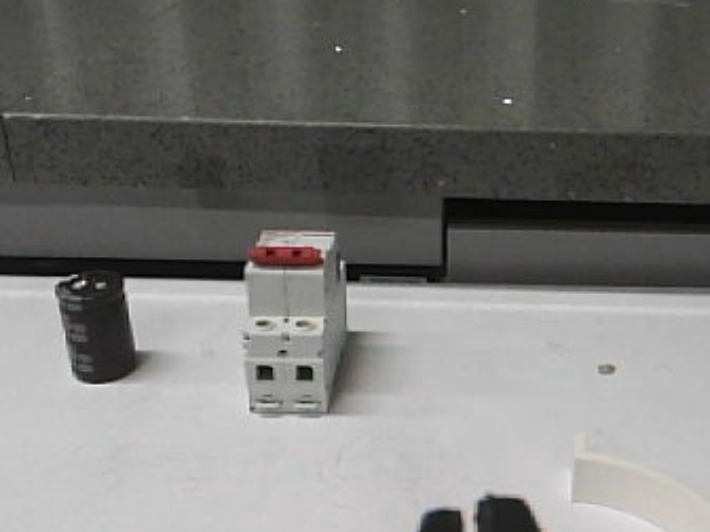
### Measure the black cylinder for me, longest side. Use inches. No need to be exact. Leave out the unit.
2

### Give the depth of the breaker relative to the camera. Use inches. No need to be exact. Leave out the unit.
18

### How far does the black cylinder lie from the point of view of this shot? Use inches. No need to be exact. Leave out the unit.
19

